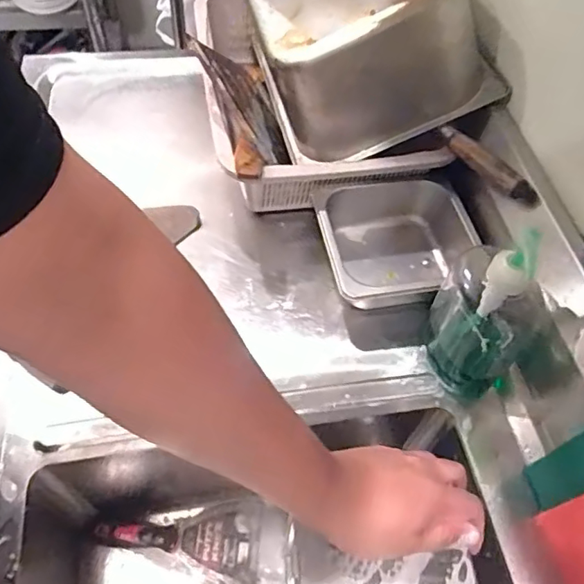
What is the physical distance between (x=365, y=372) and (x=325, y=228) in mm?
160

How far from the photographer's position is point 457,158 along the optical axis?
59.6 centimetres

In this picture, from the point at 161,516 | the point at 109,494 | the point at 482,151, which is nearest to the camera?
the point at 482,151

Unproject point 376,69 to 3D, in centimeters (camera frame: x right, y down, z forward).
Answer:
(9.0, -23.6, 56.5)

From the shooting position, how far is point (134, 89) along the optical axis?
81.0 cm

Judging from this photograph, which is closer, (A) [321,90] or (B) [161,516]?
(A) [321,90]

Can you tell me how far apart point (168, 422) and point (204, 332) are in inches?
2.32

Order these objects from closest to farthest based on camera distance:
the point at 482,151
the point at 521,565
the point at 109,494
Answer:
the point at 521,565 < the point at 482,151 < the point at 109,494

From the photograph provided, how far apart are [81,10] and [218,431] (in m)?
1.46

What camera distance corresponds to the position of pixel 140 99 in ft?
2.66

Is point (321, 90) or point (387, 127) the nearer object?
point (321, 90)

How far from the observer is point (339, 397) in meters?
0.56

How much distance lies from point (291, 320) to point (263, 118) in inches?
11.88

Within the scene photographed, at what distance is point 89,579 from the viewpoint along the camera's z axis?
0.65m

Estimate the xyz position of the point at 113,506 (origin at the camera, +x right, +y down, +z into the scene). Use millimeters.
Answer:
(-215, 259, 680)

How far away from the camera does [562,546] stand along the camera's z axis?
0.48m

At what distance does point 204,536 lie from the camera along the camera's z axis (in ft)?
2.23

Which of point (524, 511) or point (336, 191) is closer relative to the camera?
point (524, 511)

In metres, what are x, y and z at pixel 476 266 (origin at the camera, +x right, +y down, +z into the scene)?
(0.175, -0.025, 0.514)

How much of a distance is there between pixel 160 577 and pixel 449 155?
1.944 feet

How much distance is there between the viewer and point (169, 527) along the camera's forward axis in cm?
68.3

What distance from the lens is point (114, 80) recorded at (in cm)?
81.5

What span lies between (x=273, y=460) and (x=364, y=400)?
20.0 centimetres
